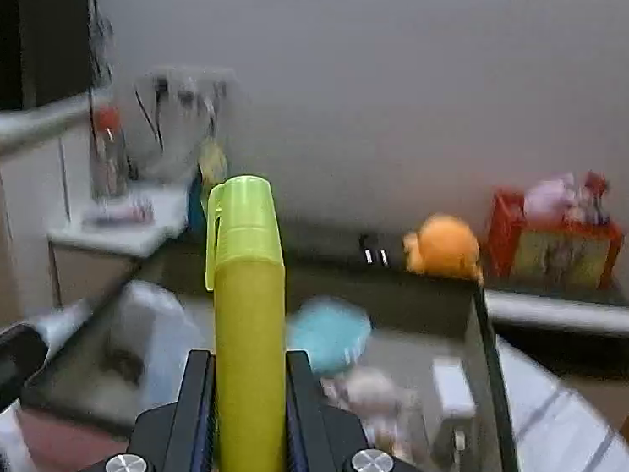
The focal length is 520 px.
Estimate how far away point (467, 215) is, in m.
1.315
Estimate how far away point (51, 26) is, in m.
1.165
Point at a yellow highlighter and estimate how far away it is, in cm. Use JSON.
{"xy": [246, 273], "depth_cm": 10.9}
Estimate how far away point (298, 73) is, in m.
1.293
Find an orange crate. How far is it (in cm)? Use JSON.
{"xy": [556, 255], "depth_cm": 107.3}
